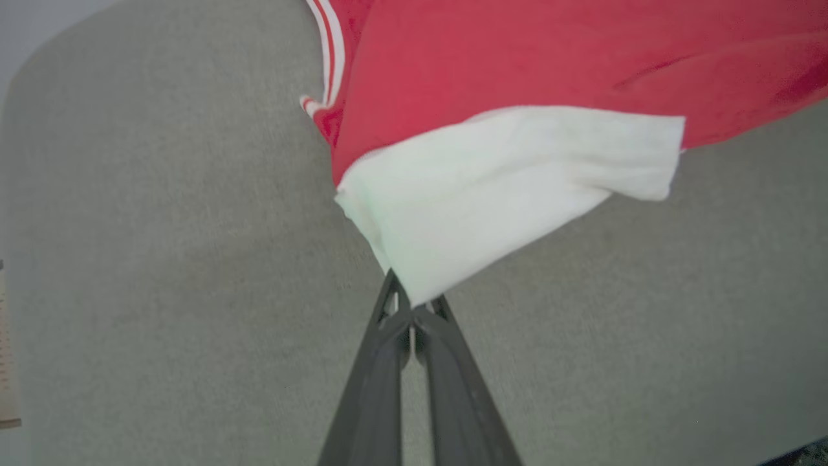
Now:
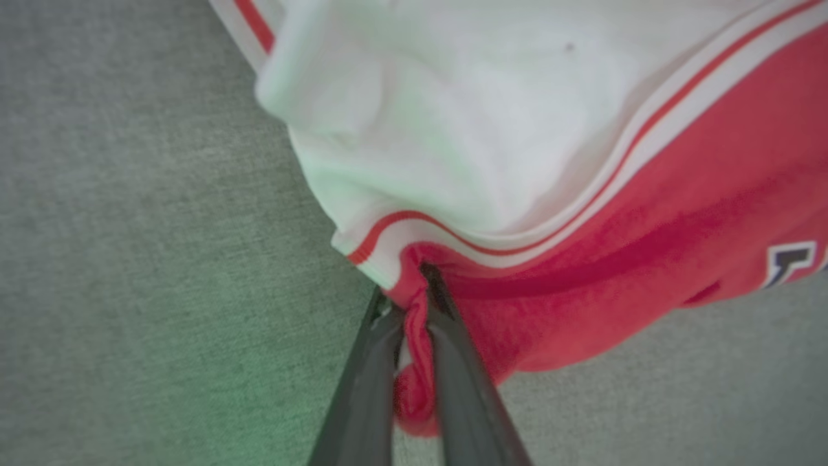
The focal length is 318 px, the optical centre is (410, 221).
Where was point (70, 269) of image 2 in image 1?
[311, 265]
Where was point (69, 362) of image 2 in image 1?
[307, 308]
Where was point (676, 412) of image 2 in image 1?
[627, 333]
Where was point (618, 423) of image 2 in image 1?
[587, 339]
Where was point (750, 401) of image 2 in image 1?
[686, 329]
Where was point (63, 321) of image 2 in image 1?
[306, 289]
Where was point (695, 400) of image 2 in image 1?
[638, 325]
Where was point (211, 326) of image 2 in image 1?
[369, 285]
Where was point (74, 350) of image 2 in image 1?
[309, 302]
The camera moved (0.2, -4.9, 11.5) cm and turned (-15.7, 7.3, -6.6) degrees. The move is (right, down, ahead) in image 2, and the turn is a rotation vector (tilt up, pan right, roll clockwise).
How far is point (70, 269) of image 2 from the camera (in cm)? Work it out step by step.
In image 1: (311, 265)
Lens distortion: too large to triangulate
Depth ≈ 8.3 cm
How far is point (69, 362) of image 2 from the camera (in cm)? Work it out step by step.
In image 1: (307, 308)
Lens distortion: too large to triangulate
Depth ≈ 8.5 cm
